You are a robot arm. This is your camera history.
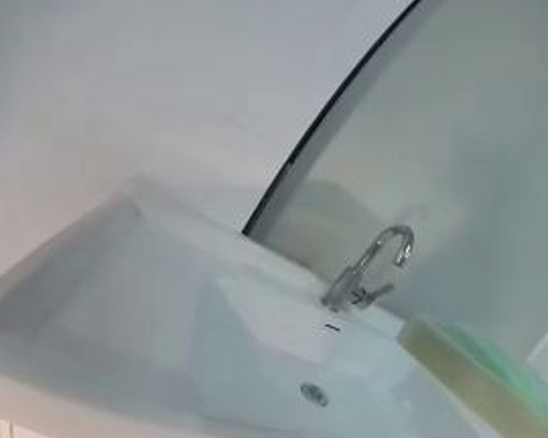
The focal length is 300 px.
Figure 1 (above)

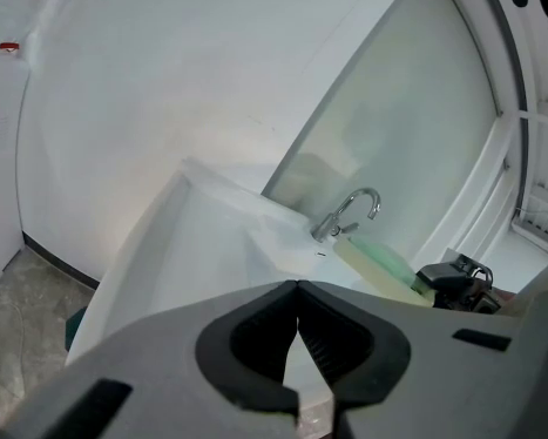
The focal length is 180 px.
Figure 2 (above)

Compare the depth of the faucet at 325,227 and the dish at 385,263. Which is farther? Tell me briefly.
My answer is the faucet.
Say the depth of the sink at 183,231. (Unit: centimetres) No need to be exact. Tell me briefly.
Roughly 33 cm from the viewpoint.
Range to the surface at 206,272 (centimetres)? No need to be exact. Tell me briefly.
About 28 cm.
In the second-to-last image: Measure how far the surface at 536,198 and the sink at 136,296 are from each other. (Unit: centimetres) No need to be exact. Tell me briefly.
Straight line: 125 cm.
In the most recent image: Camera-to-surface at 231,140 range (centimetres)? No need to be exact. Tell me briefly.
About 46 cm.
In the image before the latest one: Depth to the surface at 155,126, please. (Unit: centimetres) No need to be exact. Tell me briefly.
64 cm or so.
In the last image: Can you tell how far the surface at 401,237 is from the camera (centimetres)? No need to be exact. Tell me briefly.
The surface at 401,237 sits about 108 cm away.
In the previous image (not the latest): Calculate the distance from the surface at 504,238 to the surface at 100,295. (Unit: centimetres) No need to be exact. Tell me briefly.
About 117 cm, straight-line.
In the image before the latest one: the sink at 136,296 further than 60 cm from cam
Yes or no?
no
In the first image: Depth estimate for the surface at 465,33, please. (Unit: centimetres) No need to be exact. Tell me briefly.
It's roughly 77 cm from the lens.
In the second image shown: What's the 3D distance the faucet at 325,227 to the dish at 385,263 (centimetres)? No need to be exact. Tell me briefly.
45 cm
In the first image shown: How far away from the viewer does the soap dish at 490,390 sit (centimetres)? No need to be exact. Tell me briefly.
Somewhere near 10 cm.
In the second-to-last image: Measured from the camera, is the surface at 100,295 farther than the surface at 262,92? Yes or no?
no
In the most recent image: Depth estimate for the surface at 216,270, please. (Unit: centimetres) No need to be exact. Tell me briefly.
It's roughly 29 cm from the lens.
